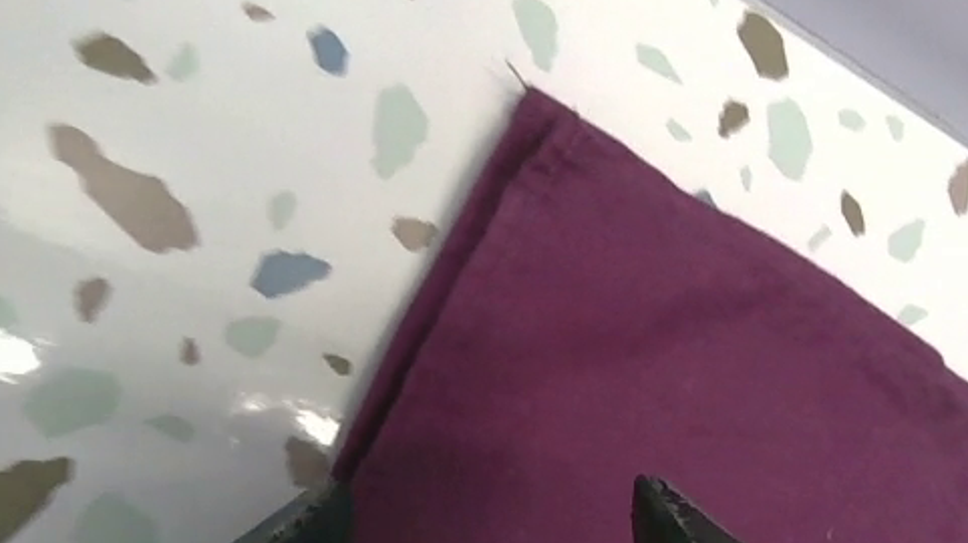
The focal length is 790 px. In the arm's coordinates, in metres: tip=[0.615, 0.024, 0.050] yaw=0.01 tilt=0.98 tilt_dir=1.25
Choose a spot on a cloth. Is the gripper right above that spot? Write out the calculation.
Cloth: at (685, 393)
Spot straight below the gripper: (437, 474)
Offset right in the picture ≈ 0.068 m
Offset up in the picture ≈ 0.018 m
Picture right, in the arm's axes = (cos(yaw), sin(yaw)) = (cos(0.01), sin(0.01)) = (1.000, 0.010)
Picture up, in the arm's axes = (-sin(yaw), cos(yaw)) = (-0.010, 1.000)
Move = offset right × picture right + offset up × picture up = 0.068 × (1.000, 0.010) + 0.018 × (-0.010, 1.000) = (0.068, 0.019) m
Goal = tip + move = (0.615, 0.024) + (0.068, 0.019) = (0.683, 0.043) m
Length of the move = √(0.068² + 0.019²) = 0.071 m
Lined up (within 0.02 m)? 0.071 ≥ 0.02, so no
